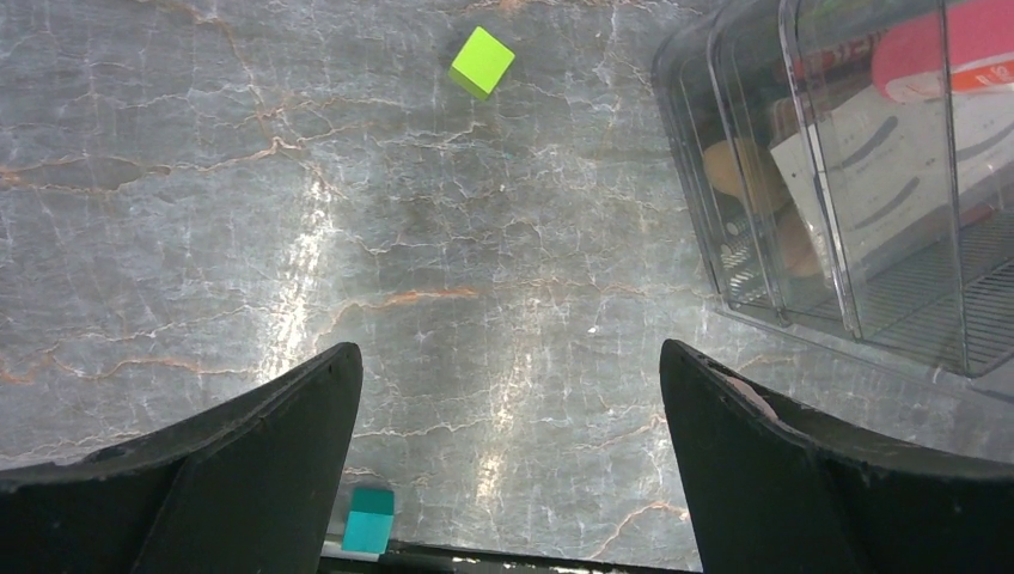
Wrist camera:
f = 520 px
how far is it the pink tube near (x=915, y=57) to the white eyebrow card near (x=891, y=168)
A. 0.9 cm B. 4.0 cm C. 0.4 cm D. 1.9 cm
B
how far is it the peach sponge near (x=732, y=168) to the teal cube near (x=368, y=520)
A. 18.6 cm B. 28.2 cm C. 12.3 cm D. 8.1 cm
B
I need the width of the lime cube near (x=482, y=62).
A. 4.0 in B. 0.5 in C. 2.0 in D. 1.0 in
D
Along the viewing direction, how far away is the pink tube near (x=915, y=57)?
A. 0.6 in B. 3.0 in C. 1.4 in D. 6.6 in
D
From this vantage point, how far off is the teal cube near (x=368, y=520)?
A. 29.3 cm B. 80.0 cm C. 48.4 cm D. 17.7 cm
A
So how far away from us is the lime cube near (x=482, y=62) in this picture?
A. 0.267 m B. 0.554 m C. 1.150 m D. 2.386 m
A
